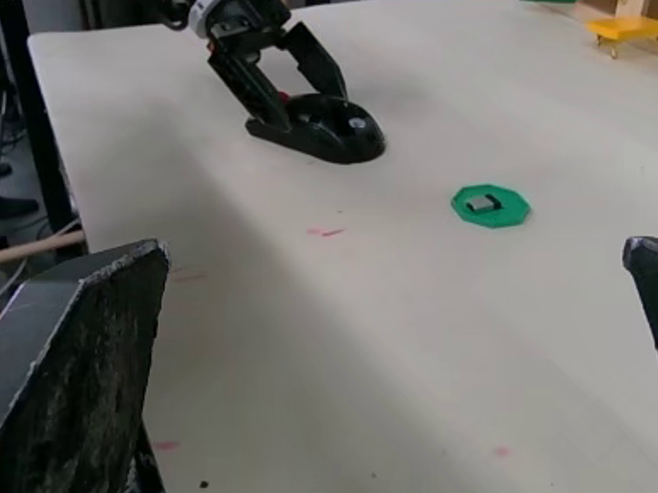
The point at <247, 288> sits 353 mm from the camera.
The point at <291, 463> sits 258 mm from the camera.
The point at <371, 240> sits 390 mm from the camera.
The point at <482, 335> sits 317 mm from the camera.
